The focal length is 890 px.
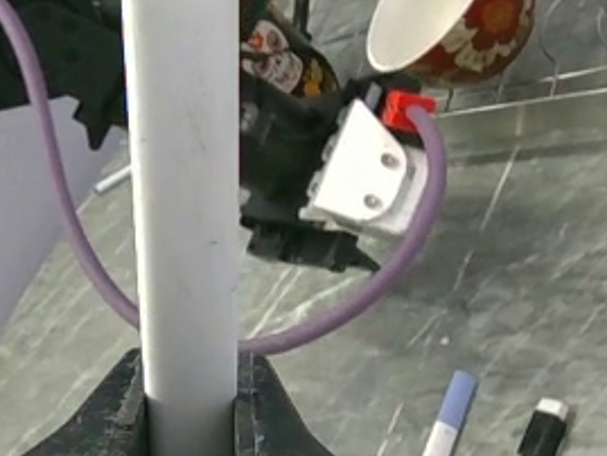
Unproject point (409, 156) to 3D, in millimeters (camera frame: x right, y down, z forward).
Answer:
(47, -32, 408)

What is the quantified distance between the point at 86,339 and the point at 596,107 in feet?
1.456

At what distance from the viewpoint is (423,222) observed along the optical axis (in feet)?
1.301

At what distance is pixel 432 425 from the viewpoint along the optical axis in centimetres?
47.3

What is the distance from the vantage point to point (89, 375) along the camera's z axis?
0.706 m

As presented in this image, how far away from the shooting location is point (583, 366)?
441 millimetres

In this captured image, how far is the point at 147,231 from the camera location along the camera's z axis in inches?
4.16

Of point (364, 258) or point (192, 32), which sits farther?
point (364, 258)

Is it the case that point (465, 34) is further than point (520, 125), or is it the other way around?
point (520, 125)

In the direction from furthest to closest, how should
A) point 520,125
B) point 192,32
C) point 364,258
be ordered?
point 520,125, point 364,258, point 192,32

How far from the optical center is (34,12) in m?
0.378

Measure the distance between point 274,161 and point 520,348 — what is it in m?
0.161

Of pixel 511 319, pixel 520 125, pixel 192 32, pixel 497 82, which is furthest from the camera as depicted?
pixel 497 82

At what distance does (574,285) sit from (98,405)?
0.395 meters

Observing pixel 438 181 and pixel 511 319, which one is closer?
pixel 438 181

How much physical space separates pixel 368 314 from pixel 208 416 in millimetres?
439

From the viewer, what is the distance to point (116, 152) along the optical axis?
93.5 centimetres

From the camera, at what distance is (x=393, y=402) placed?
0.497 meters

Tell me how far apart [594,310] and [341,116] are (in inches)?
6.29

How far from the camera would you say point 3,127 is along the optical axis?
0.886m

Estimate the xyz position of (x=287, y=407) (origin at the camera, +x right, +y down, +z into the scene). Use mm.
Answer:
(-2, 23, 115)

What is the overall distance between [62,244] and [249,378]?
2.600 feet

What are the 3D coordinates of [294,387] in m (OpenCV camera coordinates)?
(-0.006, 0.099, 0.552)
